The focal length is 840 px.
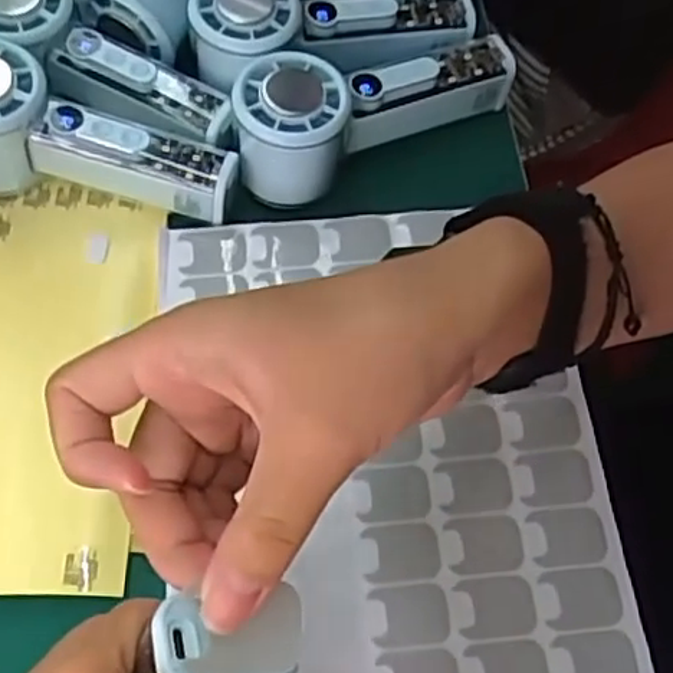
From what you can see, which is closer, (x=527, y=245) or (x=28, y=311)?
(x=527, y=245)

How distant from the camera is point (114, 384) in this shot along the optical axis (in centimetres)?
22.9

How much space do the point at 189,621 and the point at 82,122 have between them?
0.275 metres

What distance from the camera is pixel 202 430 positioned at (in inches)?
9.64

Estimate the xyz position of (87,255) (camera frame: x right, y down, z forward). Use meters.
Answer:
(-0.128, -0.042, 0.431)

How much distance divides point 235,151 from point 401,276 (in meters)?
0.218

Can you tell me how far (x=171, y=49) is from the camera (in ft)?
1.511

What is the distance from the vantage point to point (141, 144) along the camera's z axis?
414 mm

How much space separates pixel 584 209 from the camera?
27.8cm

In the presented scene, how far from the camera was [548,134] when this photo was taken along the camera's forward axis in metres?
0.754

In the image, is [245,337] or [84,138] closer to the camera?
[245,337]

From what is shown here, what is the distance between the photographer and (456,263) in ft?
0.817

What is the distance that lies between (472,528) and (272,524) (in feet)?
0.584

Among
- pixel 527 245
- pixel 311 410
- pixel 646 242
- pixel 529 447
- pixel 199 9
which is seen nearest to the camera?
pixel 311 410

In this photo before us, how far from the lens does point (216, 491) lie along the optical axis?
26.6 cm

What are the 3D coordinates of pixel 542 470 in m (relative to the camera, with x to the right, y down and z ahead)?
(0.094, 0.061, 0.381)

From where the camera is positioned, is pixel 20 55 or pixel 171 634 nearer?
pixel 171 634

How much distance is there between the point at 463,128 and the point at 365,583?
0.261 m

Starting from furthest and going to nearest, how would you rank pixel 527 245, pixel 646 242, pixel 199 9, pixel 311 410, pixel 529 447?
pixel 199 9, pixel 529 447, pixel 646 242, pixel 527 245, pixel 311 410

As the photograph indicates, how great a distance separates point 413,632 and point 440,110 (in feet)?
0.892

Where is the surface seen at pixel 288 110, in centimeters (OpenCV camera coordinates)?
(-2.3, -11.0, 41.0)

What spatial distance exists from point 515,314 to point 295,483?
83 mm

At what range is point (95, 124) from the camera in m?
0.410
